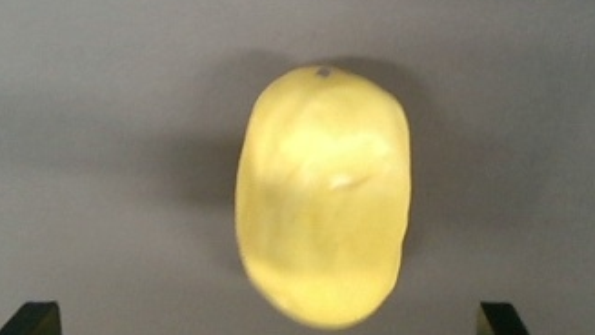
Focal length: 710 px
Operator: Looking at this picture, how long is the potato? No need to be exact.
Robot: I'd say 84 millimeters.
Operator: How wide do my fingers need to spread to hold the potato? No need to be exact.
Robot: Close to 55 millimeters.
Operator: Looking at this photo, what's the depth of the potato? No need to be exact.
Robot: That's 208 millimeters.
